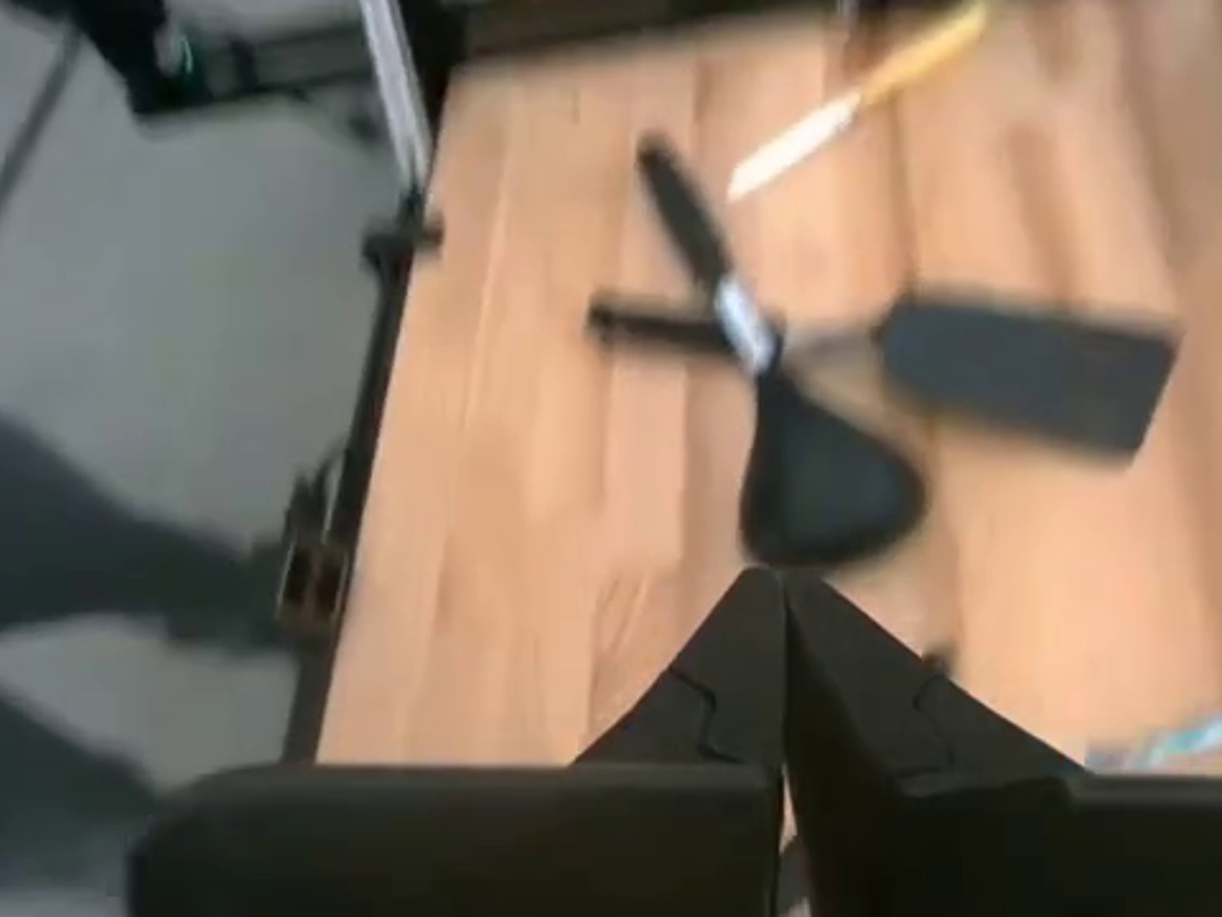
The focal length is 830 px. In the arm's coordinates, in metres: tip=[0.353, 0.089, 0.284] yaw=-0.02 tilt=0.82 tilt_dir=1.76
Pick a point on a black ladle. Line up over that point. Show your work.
Black ladle: pixel (833, 495)
Where the gripper would land: (876, 780)
Offset right in the picture ~ -0.009 m
Offset up in the picture ~ 0.126 m
Picture right, in the arm's axes = (cos(yaw), sin(yaw)) = (cos(-0.02), sin(-0.02)) = (1.000, -0.020)
Picture up, in the arm's axes = (-sin(yaw), cos(yaw)) = (0.020, 1.000)
Move = offset right * picture right + offset up * picture up = -0.009 * (1.000, -0.020) + 0.126 * (0.020, 1.000) = (-0.006, 0.126) m
New position = tip + move = (0.353, 0.089) + (-0.006, 0.126) = (0.347, 0.215) m
Length of the move = sqrt((-0.006)**2 + 0.126**2) = 0.126 m
Lined up already (within 0.02 m)? 0.126 >= 0.02, so no
